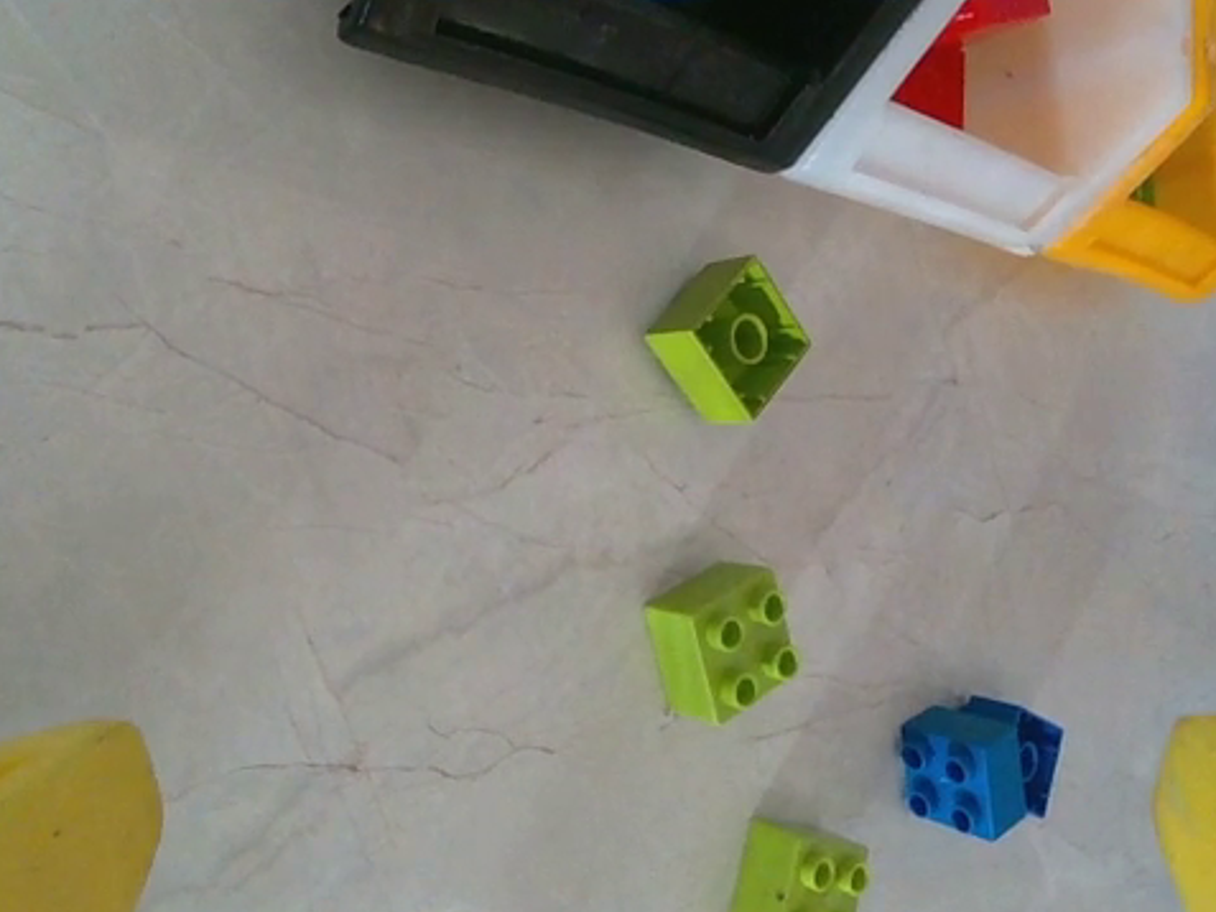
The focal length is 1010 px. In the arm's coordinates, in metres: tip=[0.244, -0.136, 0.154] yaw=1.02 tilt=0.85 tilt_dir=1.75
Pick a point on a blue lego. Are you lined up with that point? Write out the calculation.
Blue lego: at (967, 768)
Spot straight below the gripper: (202, 612)
Offset right in the image ≈ 0.218 m
Offset up in the image ≈ -0.065 m
Image right, in the arm's axes = (cos(yaw), sin(yaw)) = (cos(1.02), sin(1.02)) = (0.523, 0.852)
Image up, in the arm's axes = (-sin(yaw), cos(yaw)) = (-0.852, 0.523)
Move = offset right · image right + offset up · image up = 0.218 · (0.523, 0.852) + (-0.065) · (-0.852, 0.523) = (0.169, 0.152) m
Target = tip + move = (0.244, -0.136) + (0.169, 0.152) = (0.413, 0.016) m
Length of the move = √(0.169² + 0.152²) = 0.227 m
Lined up (within 0.02 m)? 0.227 ≥ 0.02, so no
